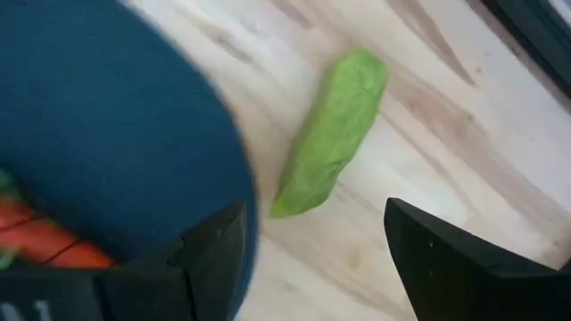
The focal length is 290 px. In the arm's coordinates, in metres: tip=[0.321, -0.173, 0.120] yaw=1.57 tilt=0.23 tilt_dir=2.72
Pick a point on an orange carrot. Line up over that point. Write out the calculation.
Orange carrot: at (50, 246)
Where the gripper would land: (289, 167)
Gap right in the picture: about -0.161 m
Gap up in the picture: about -0.051 m
Picture right, in the arm's axes = (cos(yaw), sin(yaw)) = (cos(1.57), sin(1.57)) = (0.001, 1.000)
Picture up, in the arm's axes = (-sin(yaw), cos(yaw)) = (-1.000, 0.001)
Move = gap right * picture right + gap up * picture up = -0.161 * (0.001, 1.000) + (-0.051) * (-1.000, 0.001) = (0.051, -0.161) m
Goal = tip + move = (0.321, -0.173) + (0.051, -0.161) = (0.372, -0.334) m
Distance to move = sqrt(0.051^2 + (-0.161)^2) = 0.169 m
Already lined up (within 0.02 m)? 0.169 >= 0.02, so no
